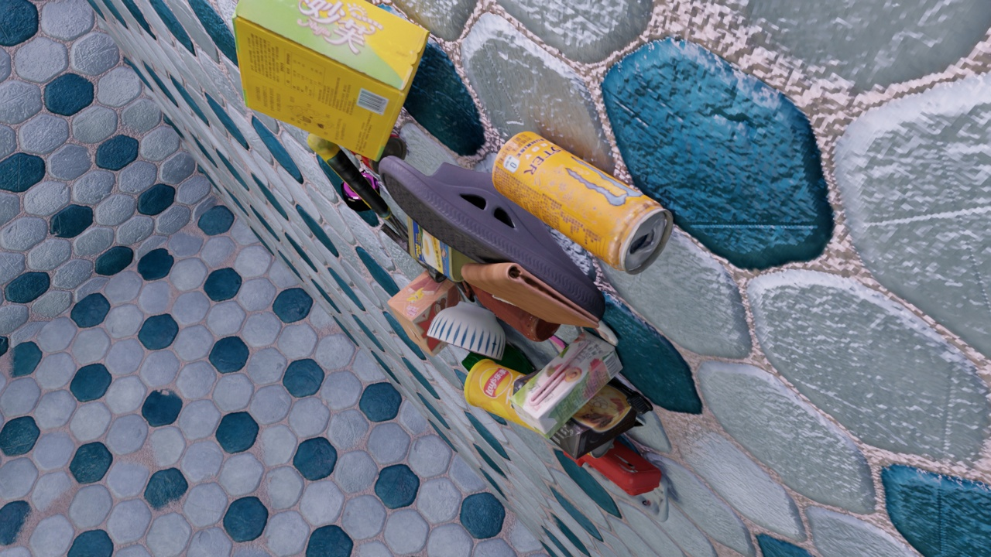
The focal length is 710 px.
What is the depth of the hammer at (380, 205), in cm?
98.8
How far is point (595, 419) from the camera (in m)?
0.830
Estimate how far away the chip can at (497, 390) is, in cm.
96.6
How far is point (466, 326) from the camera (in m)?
1.013
